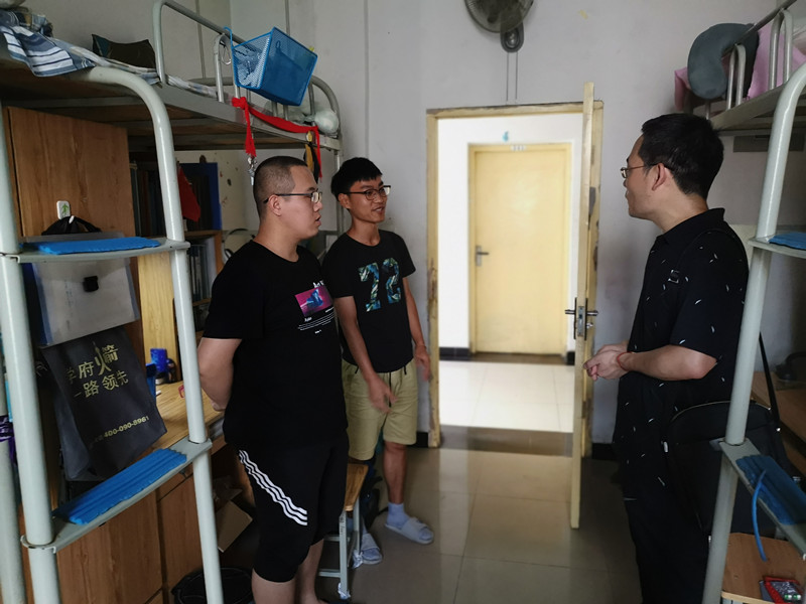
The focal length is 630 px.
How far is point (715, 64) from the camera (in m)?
2.776
